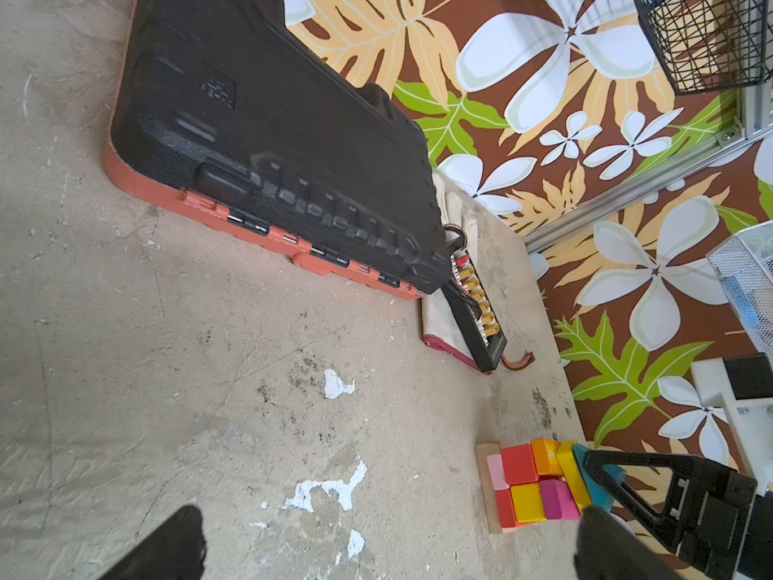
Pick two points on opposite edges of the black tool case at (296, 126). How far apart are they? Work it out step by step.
True size ≈ 25.1 cm
Edge pixels: (129, 42), (435, 196)
Size in the image = √((435 - 129)² + (196 - 42)²) = 343 px
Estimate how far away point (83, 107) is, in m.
0.214
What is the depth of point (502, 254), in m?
0.657
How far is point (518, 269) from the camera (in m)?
0.698
